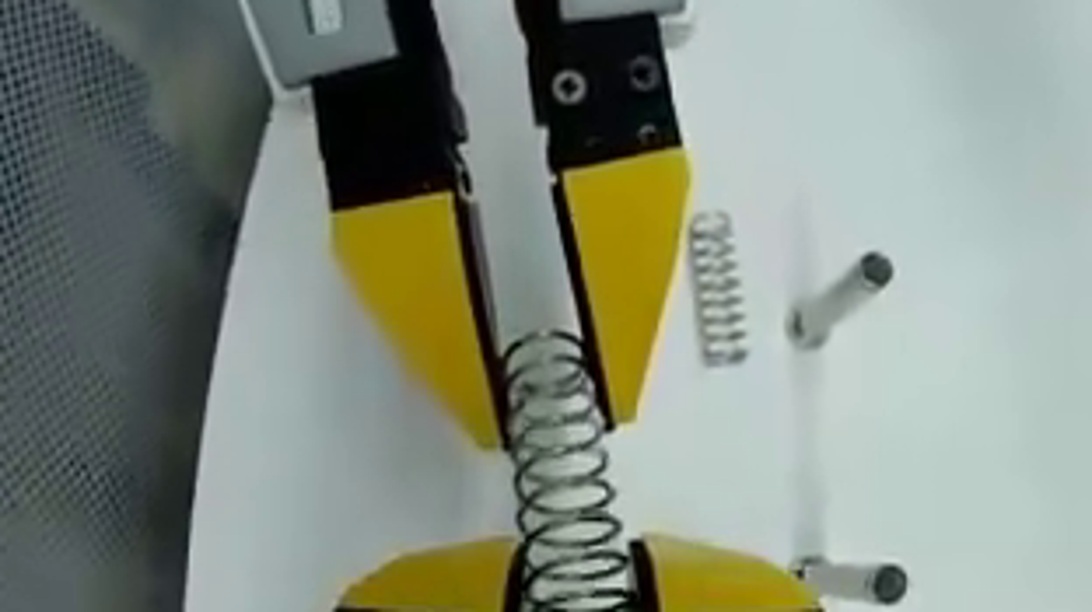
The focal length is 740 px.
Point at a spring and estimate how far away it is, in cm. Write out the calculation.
Position in the image: (715, 271)
Edge pixels: (708, 211), (725, 364)
Apparent span = sqrt((725 - 708)**2 + (364 - 211)**2) = 154 px
Actual span ~ 5.6 cm
Depth = focal length * actual span / apparent span = 740 * 5.6 / 154 = 26.9 cm
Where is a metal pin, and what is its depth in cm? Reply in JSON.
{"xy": [817, 319], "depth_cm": 22.9}
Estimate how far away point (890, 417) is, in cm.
23.8
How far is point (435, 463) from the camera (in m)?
0.23
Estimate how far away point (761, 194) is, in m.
0.27
